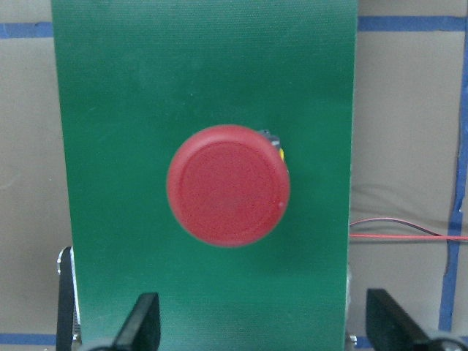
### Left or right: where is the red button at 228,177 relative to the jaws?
left

